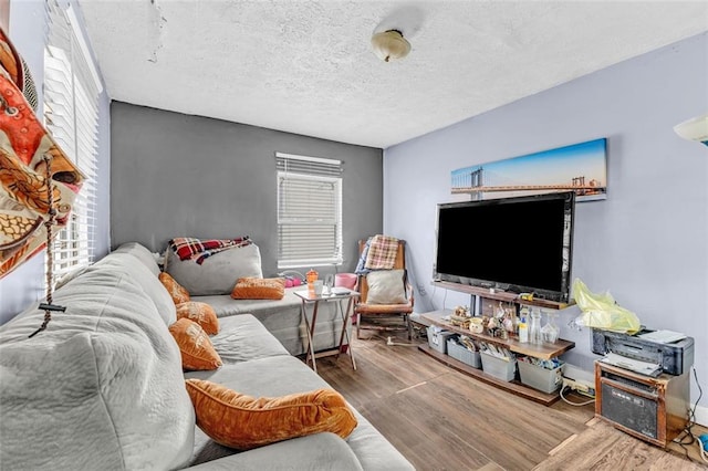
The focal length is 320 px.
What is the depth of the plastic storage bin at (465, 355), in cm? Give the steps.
Endpoints: (446, 344), (480, 362)
Physical size ~ 35.2 cm
Size in pixels = sqrt((480 - 446)**2 + (362 - 344)**2) = 38 px
Distance = focal length * physical size / size in pixels = 320 * 35.2 / 38 = 296.4 cm
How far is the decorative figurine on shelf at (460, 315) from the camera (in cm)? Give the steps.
Endpoints: (460, 305), (460, 327)
Physical size ~ 20.6 cm
Size in pixels = 327 - 305 = 22 px
Distance = focal length * physical size / size in pixels = 320 * 20.6 / 22 = 299.6 cm
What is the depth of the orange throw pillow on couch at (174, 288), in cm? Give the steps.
Endpoints: (164, 271), (184, 302)
Physical size ~ 31.0 cm
Size in pixels = sqrt((184 - 164)**2 + (302 - 271)**2) = 37 px
Distance = focal length * physical size / size in pixels = 320 * 31.0 / 37 = 268.1 cm
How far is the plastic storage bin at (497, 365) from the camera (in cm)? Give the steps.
Endpoints: (480, 361), (516, 371)
Physical size ~ 29.9 cm
Size in pixels = sqrt((516 - 480)**2 + (371 - 361)**2) = 37 px
Distance = focal length * physical size / size in pixels = 320 * 29.9 / 37 = 258.6 cm
